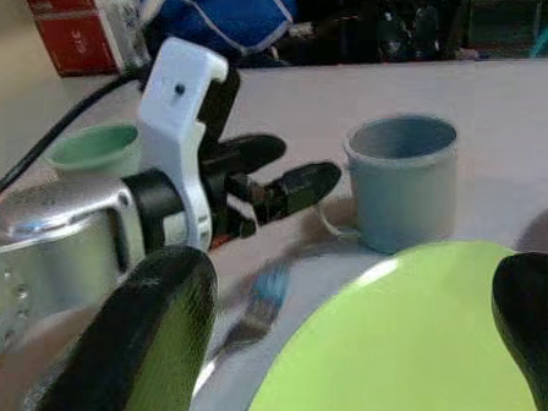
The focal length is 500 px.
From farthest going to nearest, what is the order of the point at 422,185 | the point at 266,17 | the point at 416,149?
the point at 266,17, the point at 416,149, the point at 422,185

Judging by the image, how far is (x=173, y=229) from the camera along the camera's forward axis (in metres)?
0.25

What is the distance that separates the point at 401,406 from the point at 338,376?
3.7cm

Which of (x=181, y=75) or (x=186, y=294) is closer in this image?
(x=186, y=294)

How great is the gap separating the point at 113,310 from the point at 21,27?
3.289 feet

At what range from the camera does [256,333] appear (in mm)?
302

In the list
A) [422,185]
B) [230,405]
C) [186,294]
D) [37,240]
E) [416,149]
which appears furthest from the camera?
[416,149]

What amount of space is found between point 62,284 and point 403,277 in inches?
7.66

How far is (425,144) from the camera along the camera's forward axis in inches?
14.19

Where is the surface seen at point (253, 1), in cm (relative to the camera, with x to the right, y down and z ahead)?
(-3.3, -34.2, 85.6)

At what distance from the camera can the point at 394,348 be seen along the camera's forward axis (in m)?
0.27

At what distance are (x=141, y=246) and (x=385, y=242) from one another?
17.3 centimetres

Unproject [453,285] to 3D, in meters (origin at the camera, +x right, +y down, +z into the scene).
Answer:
(0.111, 0.050, 0.295)

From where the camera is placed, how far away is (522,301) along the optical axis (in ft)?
0.27

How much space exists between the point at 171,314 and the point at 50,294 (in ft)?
0.56

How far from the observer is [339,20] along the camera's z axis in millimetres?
958

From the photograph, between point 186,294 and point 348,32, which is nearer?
point 186,294

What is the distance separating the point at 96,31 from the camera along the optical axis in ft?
2.97

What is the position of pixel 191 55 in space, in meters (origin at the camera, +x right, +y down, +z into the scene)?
(-0.038, -0.069, 0.237)

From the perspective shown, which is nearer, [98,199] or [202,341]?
[202,341]

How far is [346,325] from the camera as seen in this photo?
286 millimetres

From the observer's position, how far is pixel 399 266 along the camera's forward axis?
0.32 meters

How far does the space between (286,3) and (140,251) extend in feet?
2.41
